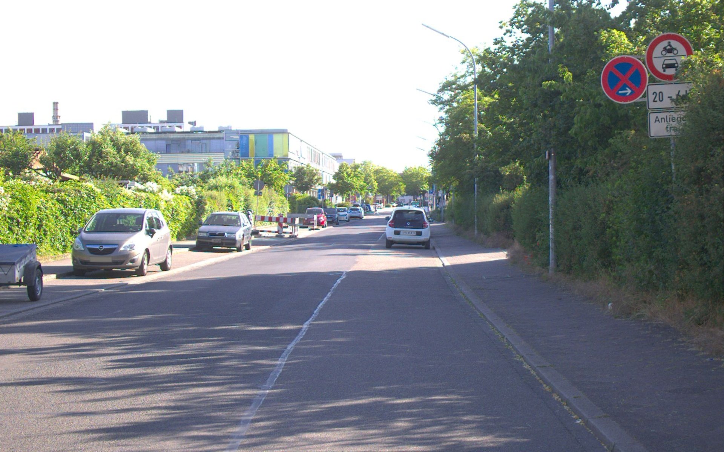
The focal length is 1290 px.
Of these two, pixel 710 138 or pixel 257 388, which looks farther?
pixel 710 138

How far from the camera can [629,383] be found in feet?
34.7

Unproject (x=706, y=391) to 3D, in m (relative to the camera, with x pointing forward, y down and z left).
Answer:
(10.01, 1.31, -2.69)

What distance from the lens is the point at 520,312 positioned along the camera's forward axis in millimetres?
17084

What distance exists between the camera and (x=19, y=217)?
32925 mm

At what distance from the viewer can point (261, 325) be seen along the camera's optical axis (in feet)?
52.0

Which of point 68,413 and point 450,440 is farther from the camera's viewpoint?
point 68,413

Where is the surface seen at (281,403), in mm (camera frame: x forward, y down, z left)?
(9838, 1382, 594)

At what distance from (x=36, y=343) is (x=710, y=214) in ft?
24.5

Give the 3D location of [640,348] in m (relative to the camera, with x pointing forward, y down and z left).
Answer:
(12.75, 1.25, -2.77)

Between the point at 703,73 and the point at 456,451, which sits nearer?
the point at 456,451

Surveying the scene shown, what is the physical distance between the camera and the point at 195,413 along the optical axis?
368 inches

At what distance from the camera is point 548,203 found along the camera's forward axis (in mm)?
28075

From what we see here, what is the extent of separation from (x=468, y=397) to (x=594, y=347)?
10.8 ft

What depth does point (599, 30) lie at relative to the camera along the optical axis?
23509 millimetres

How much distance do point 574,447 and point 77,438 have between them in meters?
3.19

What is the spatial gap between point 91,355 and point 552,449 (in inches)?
253

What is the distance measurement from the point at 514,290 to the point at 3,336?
8.79 m

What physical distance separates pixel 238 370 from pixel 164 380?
2.78ft

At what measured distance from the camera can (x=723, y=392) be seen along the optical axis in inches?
386

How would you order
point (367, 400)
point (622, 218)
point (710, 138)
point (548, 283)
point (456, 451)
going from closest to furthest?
point (456, 451) < point (367, 400) < point (710, 138) < point (622, 218) < point (548, 283)

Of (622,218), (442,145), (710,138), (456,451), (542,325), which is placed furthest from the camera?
(442,145)

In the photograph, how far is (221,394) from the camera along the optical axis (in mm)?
10311
